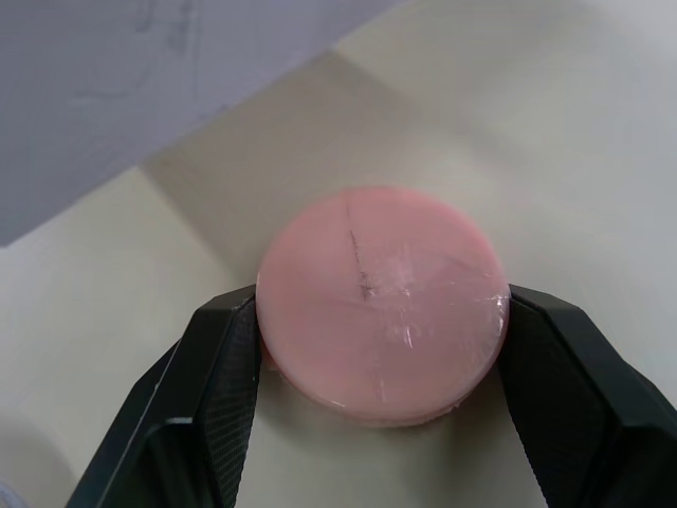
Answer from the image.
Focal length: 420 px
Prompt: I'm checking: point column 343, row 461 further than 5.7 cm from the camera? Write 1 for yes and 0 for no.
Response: 1

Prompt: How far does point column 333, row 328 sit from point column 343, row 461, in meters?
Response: 0.026 m

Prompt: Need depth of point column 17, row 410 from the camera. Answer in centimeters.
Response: 9.0 cm

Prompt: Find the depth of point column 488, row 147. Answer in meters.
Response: 0.116 m

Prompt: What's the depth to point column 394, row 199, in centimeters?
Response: 9.9 cm

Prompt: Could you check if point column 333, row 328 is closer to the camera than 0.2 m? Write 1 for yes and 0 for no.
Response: 1

